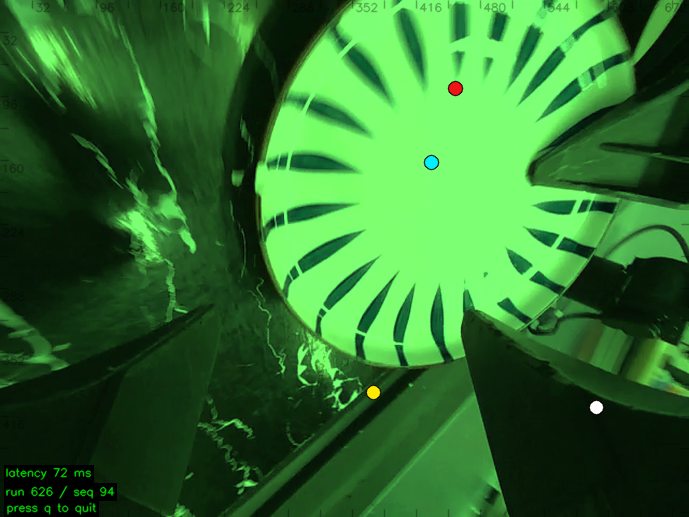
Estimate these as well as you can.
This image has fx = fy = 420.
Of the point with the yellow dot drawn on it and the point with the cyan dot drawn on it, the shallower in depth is the point with the cyan dot drawn on it.
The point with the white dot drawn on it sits 7.0 cm from the camera.
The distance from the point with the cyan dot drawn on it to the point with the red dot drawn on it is 3.5 cm.
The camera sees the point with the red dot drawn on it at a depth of 19.1 cm.
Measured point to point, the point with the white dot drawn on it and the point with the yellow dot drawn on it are 27.5 cm apart.
